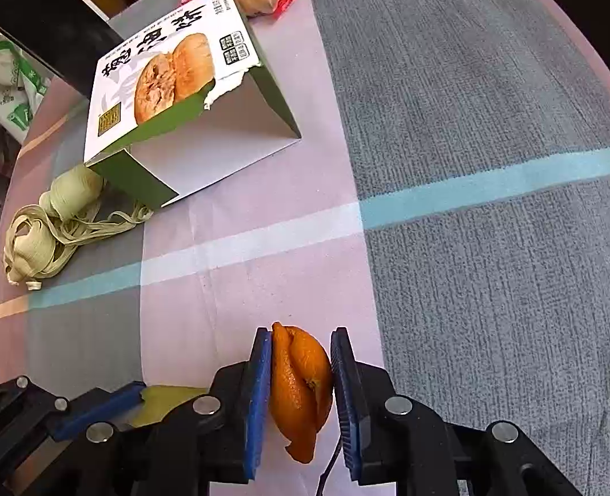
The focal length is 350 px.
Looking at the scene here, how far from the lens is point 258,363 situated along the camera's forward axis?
0.322ft

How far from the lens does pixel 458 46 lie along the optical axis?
6.45 inches

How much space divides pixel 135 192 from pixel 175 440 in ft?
0.472

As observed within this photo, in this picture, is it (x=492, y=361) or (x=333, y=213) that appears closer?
(x=492, y=361)

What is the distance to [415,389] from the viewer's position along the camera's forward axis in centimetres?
12.6

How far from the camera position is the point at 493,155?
142 mm

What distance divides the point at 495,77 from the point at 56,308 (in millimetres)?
328

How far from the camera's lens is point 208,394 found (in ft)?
0.273

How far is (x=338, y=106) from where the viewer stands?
17.9 cm

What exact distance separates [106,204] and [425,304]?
0.716 feet

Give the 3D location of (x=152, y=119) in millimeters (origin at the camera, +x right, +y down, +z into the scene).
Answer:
(-64, -55, 133)

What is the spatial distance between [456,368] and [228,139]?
14.7 cm

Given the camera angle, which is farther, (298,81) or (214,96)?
(298,81)

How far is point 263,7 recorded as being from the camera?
8.37 inches

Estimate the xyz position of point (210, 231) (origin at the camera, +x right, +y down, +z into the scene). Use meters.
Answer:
(-0.051, -0.009, 0.183)

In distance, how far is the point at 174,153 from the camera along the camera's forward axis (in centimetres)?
15.5

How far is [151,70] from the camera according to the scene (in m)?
0.145

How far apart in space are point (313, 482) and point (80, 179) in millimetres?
210

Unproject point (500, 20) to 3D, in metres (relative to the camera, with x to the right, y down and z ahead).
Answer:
(0.120, -0.140, 0.158)

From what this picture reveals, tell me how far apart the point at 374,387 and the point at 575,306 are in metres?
0.095
